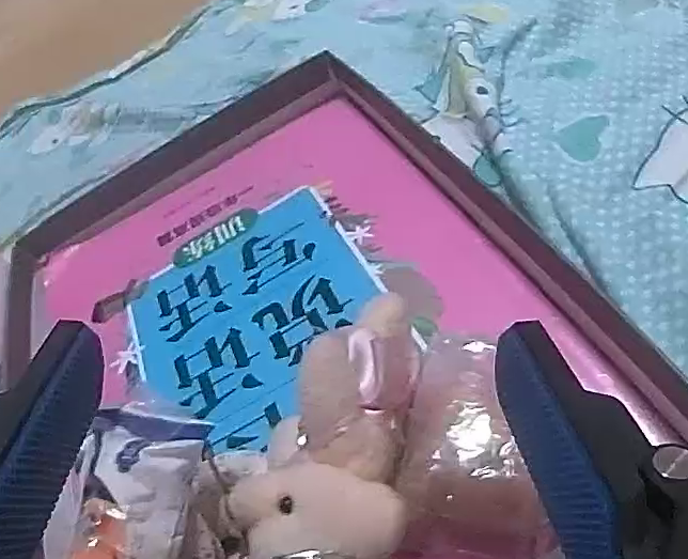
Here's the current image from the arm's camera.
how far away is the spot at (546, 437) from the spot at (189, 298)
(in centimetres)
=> 24.6
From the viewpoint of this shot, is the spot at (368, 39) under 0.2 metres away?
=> No
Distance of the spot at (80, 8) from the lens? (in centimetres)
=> 78.4
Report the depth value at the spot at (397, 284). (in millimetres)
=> 275
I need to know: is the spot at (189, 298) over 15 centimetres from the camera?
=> Yes
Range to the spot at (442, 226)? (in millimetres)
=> 286
